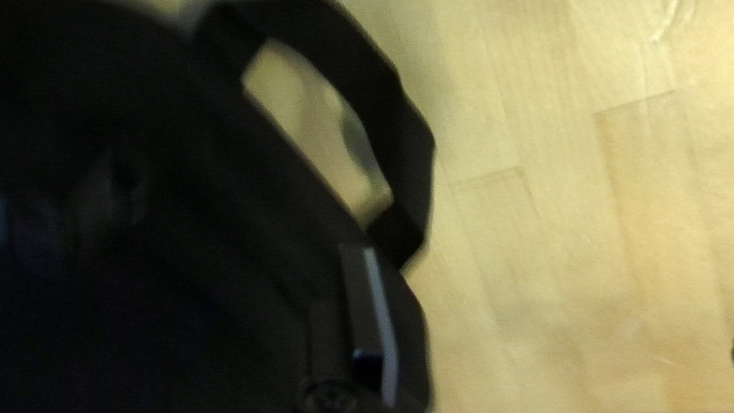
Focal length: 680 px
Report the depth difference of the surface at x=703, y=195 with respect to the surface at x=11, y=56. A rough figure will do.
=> Approximately 4 centimetres.
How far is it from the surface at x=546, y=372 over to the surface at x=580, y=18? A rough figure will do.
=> About 15 centimetres apart.
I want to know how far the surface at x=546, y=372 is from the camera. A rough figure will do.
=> Approximately 31 centimetres.
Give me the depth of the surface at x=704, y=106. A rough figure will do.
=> I'd estimate 25 centimetres.
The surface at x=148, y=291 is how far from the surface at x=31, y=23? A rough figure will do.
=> About 11 centimetres apart.
